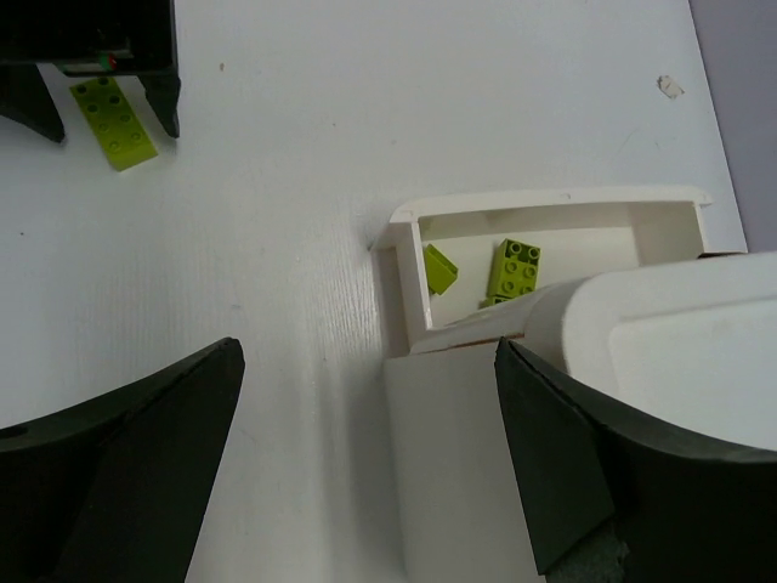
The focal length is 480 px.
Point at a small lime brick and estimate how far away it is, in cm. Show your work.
Location: (123, 139)
Edge pixels: (94, 132), (132, 111)
Span in pixels = √((132 − 94)² + (132 − 111)²) = 43 px
True span ≈ 3.1 cm
Depth = focal length × true span / span in pixels = 480 × 3.1 / 43 = 34.6 cm
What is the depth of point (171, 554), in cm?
10.4
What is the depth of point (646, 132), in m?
0.47
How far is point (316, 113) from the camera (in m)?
0.40
